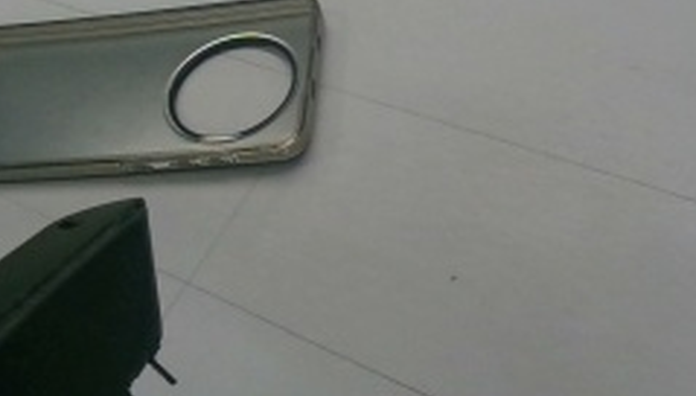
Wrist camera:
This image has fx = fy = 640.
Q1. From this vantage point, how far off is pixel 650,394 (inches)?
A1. 6.9

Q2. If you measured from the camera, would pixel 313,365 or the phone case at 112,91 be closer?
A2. pixel 313,365

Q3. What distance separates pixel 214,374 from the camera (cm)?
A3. 20.4

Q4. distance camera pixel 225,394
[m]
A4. 0.199

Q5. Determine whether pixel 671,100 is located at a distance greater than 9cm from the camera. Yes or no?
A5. yes

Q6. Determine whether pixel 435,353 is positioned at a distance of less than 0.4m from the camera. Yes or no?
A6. yes

